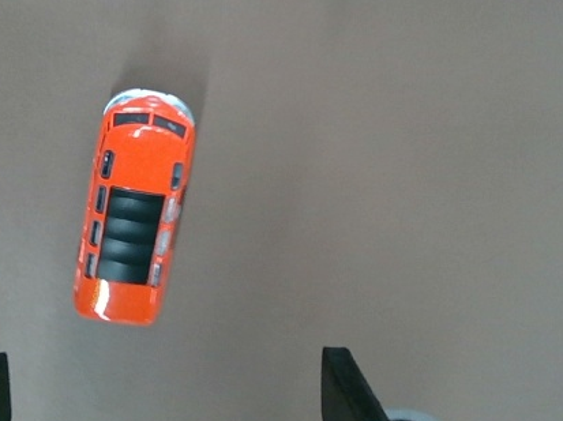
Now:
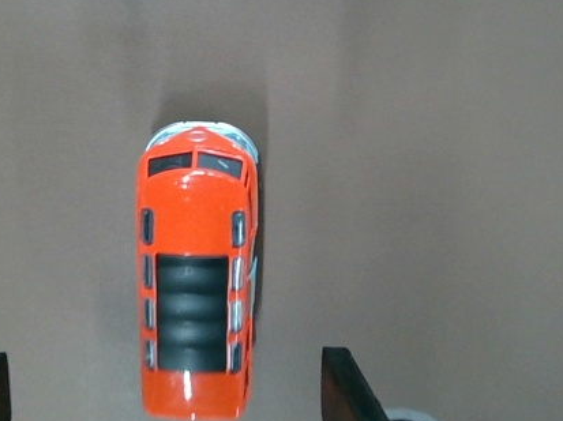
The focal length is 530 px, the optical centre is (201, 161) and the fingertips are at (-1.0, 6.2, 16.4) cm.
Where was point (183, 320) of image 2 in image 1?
[120, 241]
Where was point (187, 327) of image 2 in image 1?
[122, 246]
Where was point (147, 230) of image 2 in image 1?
[106, 167]
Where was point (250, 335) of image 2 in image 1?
[170, 258]
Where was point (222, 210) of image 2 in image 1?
[167, 160]
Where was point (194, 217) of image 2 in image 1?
[144, 162]
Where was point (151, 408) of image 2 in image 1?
[82, 308]
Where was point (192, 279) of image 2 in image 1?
[133, 210]
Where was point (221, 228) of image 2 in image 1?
[163, 173]
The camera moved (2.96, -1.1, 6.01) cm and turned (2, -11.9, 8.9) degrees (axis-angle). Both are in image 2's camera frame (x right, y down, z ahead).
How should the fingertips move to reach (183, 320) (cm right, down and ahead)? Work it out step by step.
Match in image 1: (120, 241)
Lens distortion: small
With the camera's turn undone = (120, 241) rotated by (-2, 11.9, -8.9) degrees = (245, 262)
Shift in x = 245 − 183 = 62 px
Pixels from centre = 245 − 201 = 44 px
Depth = (focal length × move right − pixels from centre × move ahead) ÷ shift = (530 × 2.96 − 44 × 6.01) ÷ 62 = (1568.8 − 264.44) ÷ 62 = 1304.36 ÷ 62 = 21.0 cm
Right of the camera = (x − centre x) × depth ÷ focal length = (183 − 201) × 21.0 ÷ 530 = -0.7 cm
Down from the camera = (y − centre y) × depth ÷ focal length = (320 − 161) × 21.0 ÷ 530 = 6.3 cm
Offset = (right, down, depth) − fingertips = (-0.7, 6.3, 21.0) − (-1.0, 6.2, 16.4) = (0.3, 0.1, 4.6) cm
Would closing now pinch that exact spot? no
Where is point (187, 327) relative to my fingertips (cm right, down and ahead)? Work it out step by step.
Match in image 1: (122, 246)
Lens distortion: small
With the camera's turn undone = (122, 246) rotated by (-2, 11.9, -8.9) degrees = (248, 267)
Shift in x = 248 − 187 = 61 px
Pixels from centre = 248 − 201 = 47 px
Depth = (focal length × move right − pixels from centre × move ahead) ÷ shift = (530 × 2.96 − 47 × 6.01) ÷ 61 = (1568.8 − 282.47) ÷ 61 = 1286.33 ÷ 61 = 21.1 cm
Right of the camera = (x − centre x) × depth ÷ focal length = (187 − 201) × 21.1 ÷ 530 = -0.6 cm
Down from the camera = (y − centre y) × depth ÷ focal length = (327 − 161) × 21.1 ÷ 530 = 6.6 cm
Offset = (right, down, depth) − fingertips = (-0.6, 6.6, 21.1) − (-1.0, 6.2, 16.4) = (0.4, 0.4, 4.7) cm
Would closing now pinch that exact spot? no
